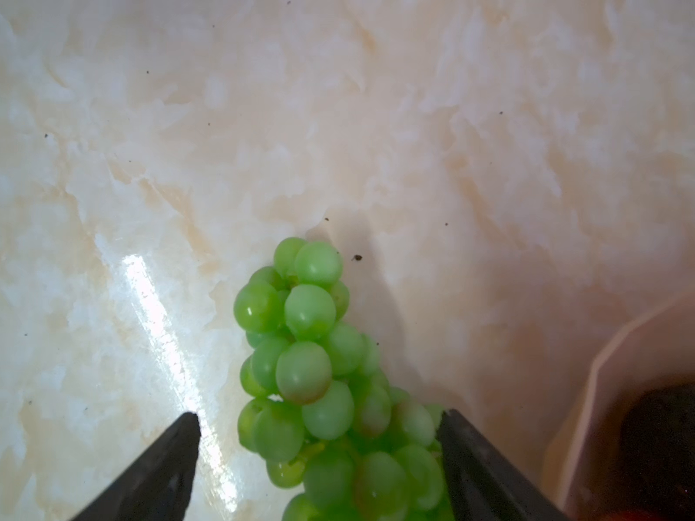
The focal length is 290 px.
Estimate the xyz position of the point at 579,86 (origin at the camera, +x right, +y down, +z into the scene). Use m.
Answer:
(0.126, -0.090, 0.175)

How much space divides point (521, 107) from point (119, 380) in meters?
0.25

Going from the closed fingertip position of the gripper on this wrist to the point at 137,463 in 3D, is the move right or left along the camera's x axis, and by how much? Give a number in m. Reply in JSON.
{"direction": "left", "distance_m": 0.041}

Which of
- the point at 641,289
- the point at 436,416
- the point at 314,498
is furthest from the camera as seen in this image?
the point at 641,289

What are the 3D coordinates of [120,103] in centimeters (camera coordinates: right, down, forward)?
(-11.8, -7.6, 14.0)

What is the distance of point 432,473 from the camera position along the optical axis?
10.4 cm

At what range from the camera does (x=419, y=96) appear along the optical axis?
0.16 m

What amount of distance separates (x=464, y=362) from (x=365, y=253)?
0.07m

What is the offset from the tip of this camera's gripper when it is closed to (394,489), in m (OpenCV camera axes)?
(0.025, 0.016, -0.002)

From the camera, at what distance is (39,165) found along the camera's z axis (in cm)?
13.2

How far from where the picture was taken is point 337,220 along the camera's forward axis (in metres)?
0.15

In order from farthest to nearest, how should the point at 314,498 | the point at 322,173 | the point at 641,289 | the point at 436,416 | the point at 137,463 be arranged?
1. the point at 641,289
2. the point at 322,173
3. the point at 436,416
4. the point at 314,498
5. the point at 137,463

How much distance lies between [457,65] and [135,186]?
181mm

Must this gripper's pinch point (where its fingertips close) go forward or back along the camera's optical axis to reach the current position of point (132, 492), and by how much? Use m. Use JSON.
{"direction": "back", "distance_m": 0.034}

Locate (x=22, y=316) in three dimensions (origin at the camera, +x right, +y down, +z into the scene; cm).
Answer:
(-16.1, 2.6, 12.8)

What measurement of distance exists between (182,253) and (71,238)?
2.21 inches

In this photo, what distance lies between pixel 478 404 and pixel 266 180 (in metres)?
0.15

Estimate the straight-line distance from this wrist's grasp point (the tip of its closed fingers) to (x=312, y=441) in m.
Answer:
0.01

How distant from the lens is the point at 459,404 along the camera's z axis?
0.517 ft

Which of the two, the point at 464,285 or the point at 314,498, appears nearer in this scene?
the point at 314,498

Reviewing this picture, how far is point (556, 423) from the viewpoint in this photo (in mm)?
164

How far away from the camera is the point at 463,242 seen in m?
0.16

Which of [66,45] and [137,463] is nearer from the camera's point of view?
[137,463]

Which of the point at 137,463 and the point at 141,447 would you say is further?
the point at 141,447

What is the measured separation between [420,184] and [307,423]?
121 millimetres

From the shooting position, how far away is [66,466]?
0.13 meters

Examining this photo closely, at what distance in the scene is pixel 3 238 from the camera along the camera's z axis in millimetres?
128
